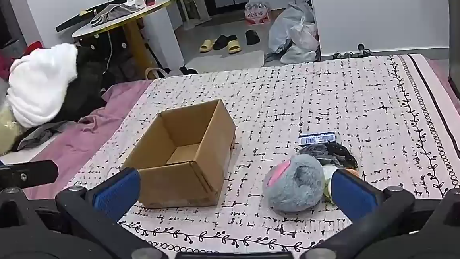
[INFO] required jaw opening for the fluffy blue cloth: 93 mm
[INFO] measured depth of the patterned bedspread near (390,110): 585 mm
